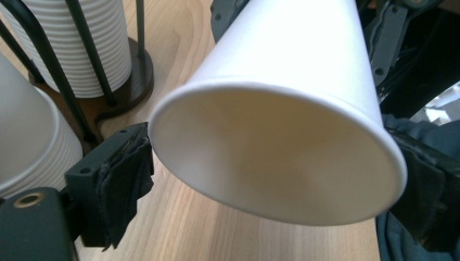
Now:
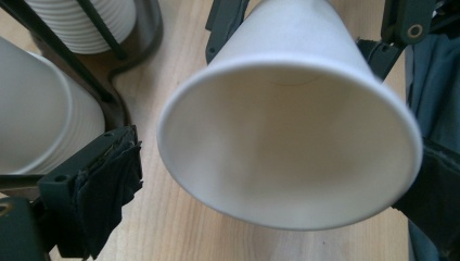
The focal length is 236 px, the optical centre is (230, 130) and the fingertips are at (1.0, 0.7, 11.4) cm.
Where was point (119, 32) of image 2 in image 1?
[115, 81]
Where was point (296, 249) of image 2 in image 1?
out of view
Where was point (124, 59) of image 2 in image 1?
[113, 105]
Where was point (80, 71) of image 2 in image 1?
[75, 110]
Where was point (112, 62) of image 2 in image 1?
[101, 107]
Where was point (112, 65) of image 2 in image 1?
[101, 110]
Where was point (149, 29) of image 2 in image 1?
[140, 84]
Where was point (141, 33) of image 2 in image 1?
[133, 86]
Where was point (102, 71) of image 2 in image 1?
[91, 114]
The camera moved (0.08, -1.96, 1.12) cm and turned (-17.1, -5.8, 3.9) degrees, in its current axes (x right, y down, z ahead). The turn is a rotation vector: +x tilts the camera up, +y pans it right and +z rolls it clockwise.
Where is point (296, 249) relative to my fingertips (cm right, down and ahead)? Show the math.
In image 1: out of view, so can't triangulate
Estimated depth ≈ 18.9 cm
Right of the camera = (x - centre x) * depth / focal length = (296 - 230) * 18.9 / 236 = 5.3 cm
Down from the camera = (y - centre y) * depth / focal length = (249 - 130) * 18.9 / 236 = 9.5 cm
Offset = (right, down, depth) - fingertips = (5.3, 9.5, 18.9) - (1.0, 0.7, 11.4) = (4.3, 8.8, 7.5) cm
Between the fingers? no
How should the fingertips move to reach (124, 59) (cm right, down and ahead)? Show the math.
In image 1: (113, 105)
Lens distortion: small
Without the rotation = (113, 105) rotated by (17.1, 5.8, -3.9) degrees = (130, 40)
Parallax in y = 40 - 59 = -19 px
Pixels from centre = 40 - 130 = -90 px
Depth = (focal length * move down - pixels from centre * move ahead) / parallax = (236 * (-1.96) - (-90) * 1.12) / (-19) = (-462.56 - (-100.8)) / (-19) = -361.76 / (-19) = 19.0 cm
Right of the camera = (x - centre x) * depth / focal length = (124 - 230) * 19.0 / 236 = -8.5 cm
Down from the camera = (y - centre y) * depth / focal length = (59 - 130) * 19.0 / 236 = -5.7 cm
Offset = (right, down, depth) - fingertips = (-8.5, -5.7, 19.0) - (1.0, 0.7, 11.4) = (-9.5, -6.4, 7.6) cm
Between the fingers? no
